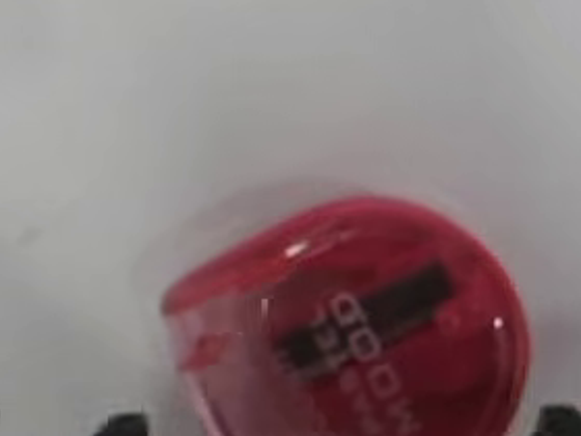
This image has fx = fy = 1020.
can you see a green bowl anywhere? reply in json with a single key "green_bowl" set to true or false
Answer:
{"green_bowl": false}
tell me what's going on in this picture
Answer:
a shiny, rounded red plastic item with a dark strip and some pale lettering sits on a plain whitish surface. the view is blurry, and dark tips poke in at the two bottom corners, probably the gripper's fingers.
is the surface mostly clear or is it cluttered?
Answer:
it's mostly clear.
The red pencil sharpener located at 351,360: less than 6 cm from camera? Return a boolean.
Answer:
False
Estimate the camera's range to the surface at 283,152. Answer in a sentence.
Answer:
From the lens, the surface at 283,152 is about 13.3 cm away.
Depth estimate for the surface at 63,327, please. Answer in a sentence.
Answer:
From the look of it, the surface at 63,327 is 13.7 cm from the camera.
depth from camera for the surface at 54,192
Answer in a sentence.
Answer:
The distance between the lens and the surface at 54,192 is 13.5 cm.
